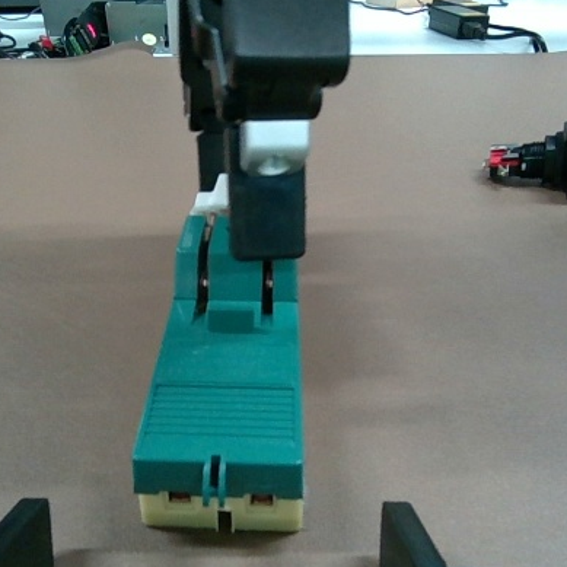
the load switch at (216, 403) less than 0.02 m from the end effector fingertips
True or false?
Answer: false
